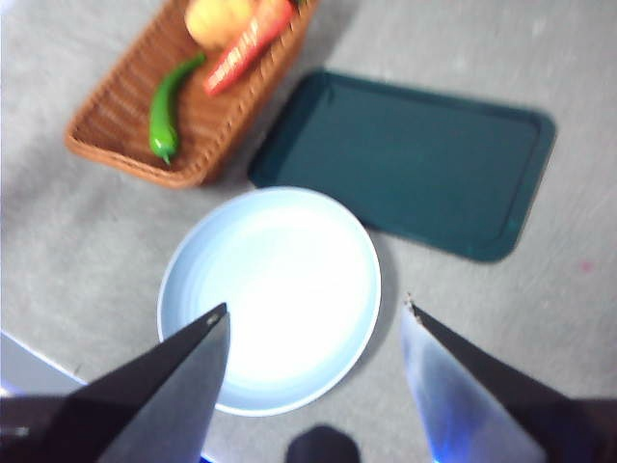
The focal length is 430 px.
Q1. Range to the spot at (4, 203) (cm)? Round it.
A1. 53 centimetres

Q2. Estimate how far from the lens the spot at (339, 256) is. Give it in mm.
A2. 389 millimetres

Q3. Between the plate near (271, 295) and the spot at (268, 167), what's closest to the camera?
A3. the plate near (271, 295)

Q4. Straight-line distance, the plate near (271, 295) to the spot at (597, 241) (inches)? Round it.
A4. 11 inches

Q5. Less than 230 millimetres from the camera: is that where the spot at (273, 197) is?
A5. no

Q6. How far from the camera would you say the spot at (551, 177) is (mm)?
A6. 376 millimetres

